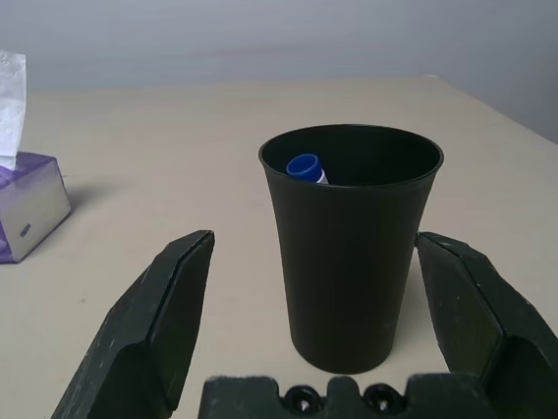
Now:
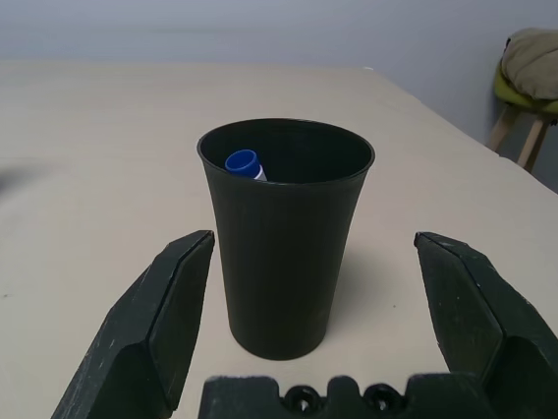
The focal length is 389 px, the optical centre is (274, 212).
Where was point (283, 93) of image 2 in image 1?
[344, 106]
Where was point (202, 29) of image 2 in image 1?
[264, 49]
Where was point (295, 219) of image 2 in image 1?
[358, 223]
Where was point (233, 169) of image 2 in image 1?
[294, 173]
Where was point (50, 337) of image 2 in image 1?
hidden
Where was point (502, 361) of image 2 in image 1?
on the gripper
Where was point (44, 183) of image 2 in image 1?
[118, 198]
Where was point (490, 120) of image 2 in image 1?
out of view
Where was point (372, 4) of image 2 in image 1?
[436, 11]
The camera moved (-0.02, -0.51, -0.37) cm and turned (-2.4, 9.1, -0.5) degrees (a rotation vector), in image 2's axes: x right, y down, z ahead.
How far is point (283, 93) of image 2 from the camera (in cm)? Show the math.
In image 1: (344, 106)
Lens distortion: small
Corrected for the turn = (344, 106) rotated by (2.4, -9.1, 0.5) degrees = (283, 90)
Disparity in y = 90 − 93 = -3 px, too small to triangulate
Estimated depth ≈ 75.2 cm
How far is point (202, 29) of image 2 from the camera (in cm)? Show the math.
In image 1: (264, 49)
Lens distortion: small
Corrected for the turn = (264, 49) rotated by (2.4, -9.1, 0.5) degrees = (202, 26)
Disparity in y = 26 − 29 = -3 px, too small to triangulate
Estimated depth ≈ 127.3 cm
